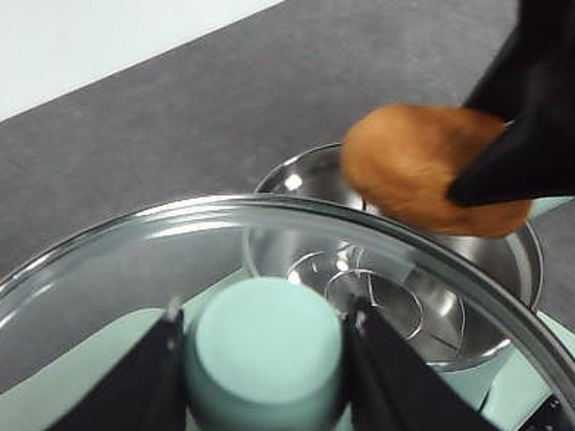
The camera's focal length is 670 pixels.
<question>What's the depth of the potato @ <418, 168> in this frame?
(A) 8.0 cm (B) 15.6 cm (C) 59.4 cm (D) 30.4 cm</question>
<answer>D</answer>
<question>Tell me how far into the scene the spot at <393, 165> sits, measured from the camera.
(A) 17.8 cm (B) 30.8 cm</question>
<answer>B</answer>
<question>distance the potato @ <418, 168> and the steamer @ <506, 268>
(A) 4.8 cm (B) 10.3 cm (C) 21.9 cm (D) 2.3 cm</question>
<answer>B</answer>
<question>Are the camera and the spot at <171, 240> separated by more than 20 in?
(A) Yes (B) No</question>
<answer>B</answer>
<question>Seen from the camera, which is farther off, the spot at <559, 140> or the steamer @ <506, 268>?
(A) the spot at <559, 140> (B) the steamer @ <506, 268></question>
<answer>B</answer>
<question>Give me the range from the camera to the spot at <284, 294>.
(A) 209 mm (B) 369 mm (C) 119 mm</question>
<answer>C</answer>
